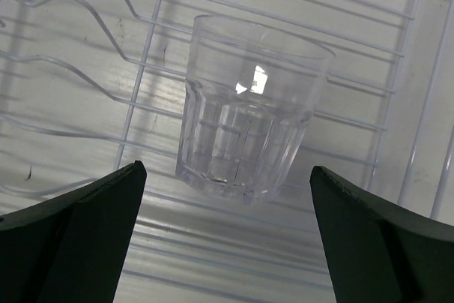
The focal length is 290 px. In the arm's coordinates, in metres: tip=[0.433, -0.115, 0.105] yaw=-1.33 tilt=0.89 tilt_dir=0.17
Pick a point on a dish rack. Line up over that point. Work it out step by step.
Dish rack: pixel (95, 33)
Spot straight below the gripper: (221, 158)
Gap right in the image: about -0.103 m
Gap up in the image: about 0.098 m
Image right, in the arm's axes = (cos(yaw), sin(yaw)) = (cos(-1.33), sin(-1.33)) = (0.238, -0.971)
Image up, in the arm's axes = (-sin(yaw), cos(yaw)) = (0.971, 0.238)
Move = gap right * image right + gap up * image up = -0.103 * (0.238, -0.971) + 0.098 * (0.971, 0.238) = (0.071, 0.123) m
Goal = tip + move = (0.433, -0.115) + (0.071, 0.123) = (0.504, 0.008) m
Distance to move = sqrt(0.071^2 + 0.123^2) = 0.142 m
Lined up before the move (within 0.02 m)? 0.142 >= 0.02, so no
